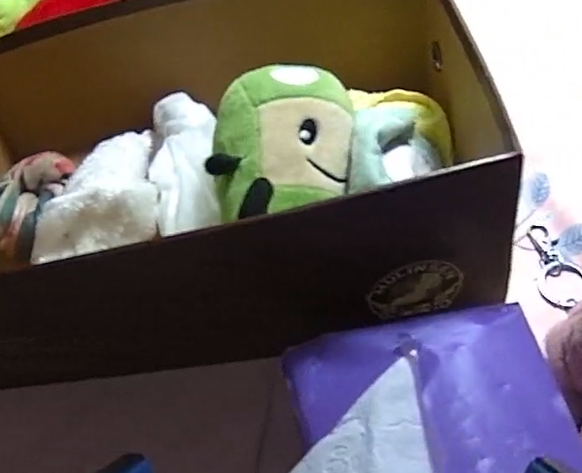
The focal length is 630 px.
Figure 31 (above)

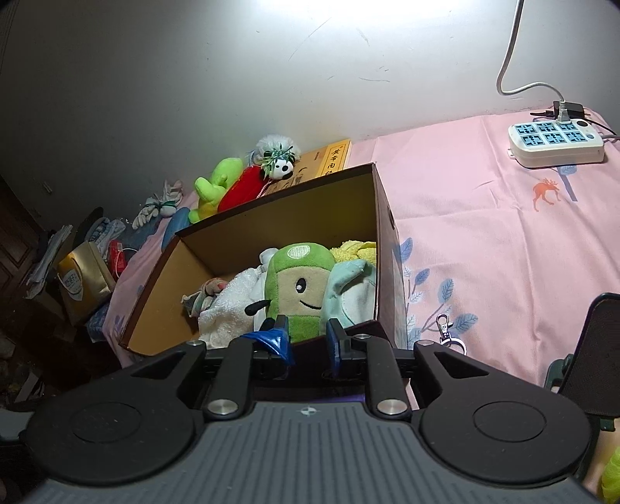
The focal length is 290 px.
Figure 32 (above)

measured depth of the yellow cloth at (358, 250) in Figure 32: 12.8 inches
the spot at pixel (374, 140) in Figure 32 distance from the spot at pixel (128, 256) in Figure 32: 30.5 inches
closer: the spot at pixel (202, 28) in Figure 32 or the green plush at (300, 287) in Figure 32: the green plush at (300, 287) in Figure 32
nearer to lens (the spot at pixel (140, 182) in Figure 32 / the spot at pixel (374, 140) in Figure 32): the spot at pixel (374, 140) in Figure 32
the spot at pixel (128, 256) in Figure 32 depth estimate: 30.4 inches
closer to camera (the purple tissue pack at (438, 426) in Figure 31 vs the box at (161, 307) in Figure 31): the purple tissue pack
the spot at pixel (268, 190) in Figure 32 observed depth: 23.8 inches
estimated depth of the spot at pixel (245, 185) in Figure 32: 23.7 inches
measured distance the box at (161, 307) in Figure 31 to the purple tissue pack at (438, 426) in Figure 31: 4.9 inches
